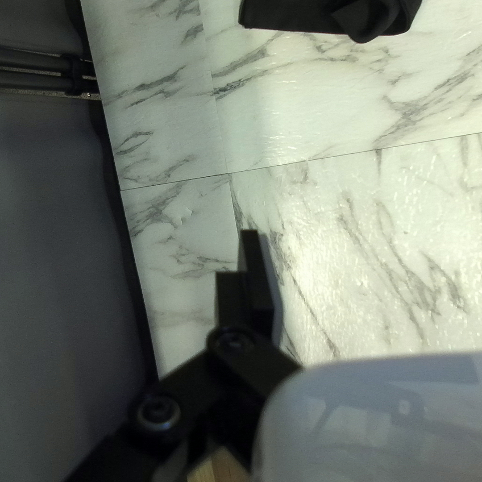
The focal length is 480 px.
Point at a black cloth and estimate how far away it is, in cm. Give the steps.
Location: (364, 19)
Edge pixels: (239, 21), (411, 21)
Span in pixels = 411 - 239 = 172 px
Real span ≈ 18.2 cm
Distance = focal length × real span / span in pixels = 480 × 18.2 / 172 = 50.8 cm
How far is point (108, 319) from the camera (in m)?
0.646
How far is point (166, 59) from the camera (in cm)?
59.5
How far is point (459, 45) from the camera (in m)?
0.488
